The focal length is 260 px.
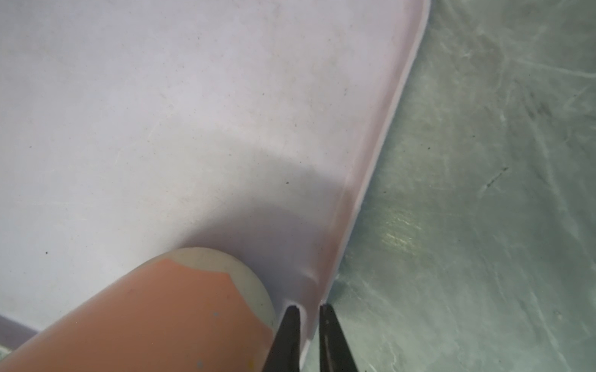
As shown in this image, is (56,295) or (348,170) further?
(56,295)

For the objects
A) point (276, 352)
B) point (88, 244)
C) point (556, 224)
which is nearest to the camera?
point (276, 352)

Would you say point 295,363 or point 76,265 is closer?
point 295,363

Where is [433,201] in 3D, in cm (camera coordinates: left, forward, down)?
(-7.1, 13.1, 0.7)

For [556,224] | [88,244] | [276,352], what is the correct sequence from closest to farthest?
1. [276,352]
2. [556,224]
3. [88,244]

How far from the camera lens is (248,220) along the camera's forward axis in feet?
0.476

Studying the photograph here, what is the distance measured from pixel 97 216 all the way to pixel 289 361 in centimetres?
14.9

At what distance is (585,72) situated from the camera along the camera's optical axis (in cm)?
10.9

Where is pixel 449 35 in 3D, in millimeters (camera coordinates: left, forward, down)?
(-72, 114, -67)

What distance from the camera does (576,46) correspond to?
0.108m

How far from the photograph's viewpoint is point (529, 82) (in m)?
0.113

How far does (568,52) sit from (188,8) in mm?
181

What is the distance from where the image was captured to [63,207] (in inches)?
6.33

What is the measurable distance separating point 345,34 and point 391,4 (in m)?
0.024

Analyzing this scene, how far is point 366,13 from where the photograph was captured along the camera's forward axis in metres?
0.115

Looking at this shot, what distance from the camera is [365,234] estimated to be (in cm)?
14.0

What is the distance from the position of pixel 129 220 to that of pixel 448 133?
0.596 ft

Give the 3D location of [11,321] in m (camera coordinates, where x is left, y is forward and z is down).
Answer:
(0.189, 0.184, 0.084)

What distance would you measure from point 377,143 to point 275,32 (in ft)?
0.232

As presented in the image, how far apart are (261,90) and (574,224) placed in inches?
6.68

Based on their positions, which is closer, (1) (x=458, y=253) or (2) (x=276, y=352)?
(2) (x=276, y=352)

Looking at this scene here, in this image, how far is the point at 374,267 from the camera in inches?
5.62

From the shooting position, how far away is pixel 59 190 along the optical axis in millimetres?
159
